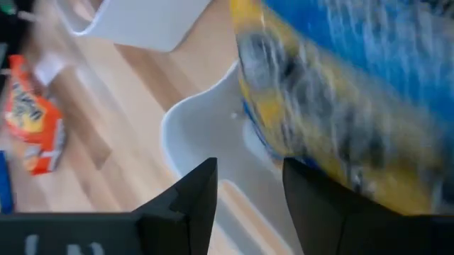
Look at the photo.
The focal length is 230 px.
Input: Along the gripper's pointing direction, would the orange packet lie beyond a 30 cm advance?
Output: No.
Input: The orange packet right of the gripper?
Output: No.
